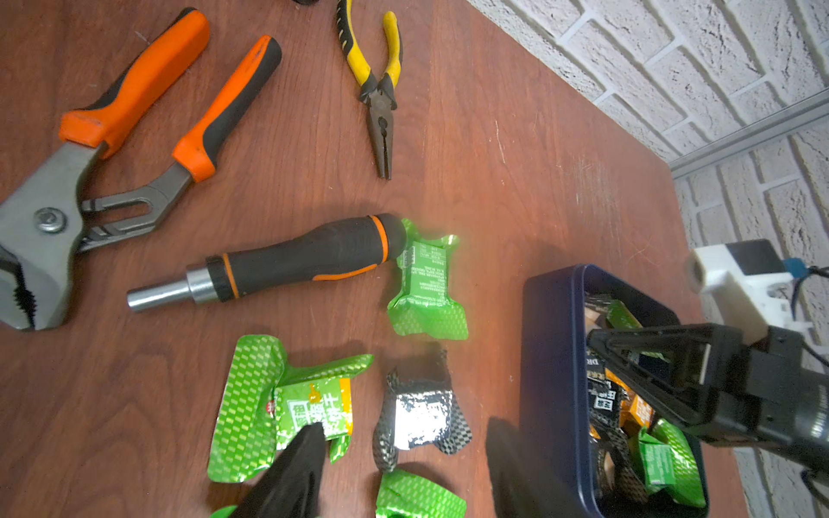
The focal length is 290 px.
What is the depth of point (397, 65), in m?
0.265
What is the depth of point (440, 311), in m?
0.219
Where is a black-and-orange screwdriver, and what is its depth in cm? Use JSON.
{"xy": [349, 245], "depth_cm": 17.9}
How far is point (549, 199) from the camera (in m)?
0.363
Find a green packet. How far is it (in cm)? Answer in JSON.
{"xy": [424, 310], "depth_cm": 21.2}
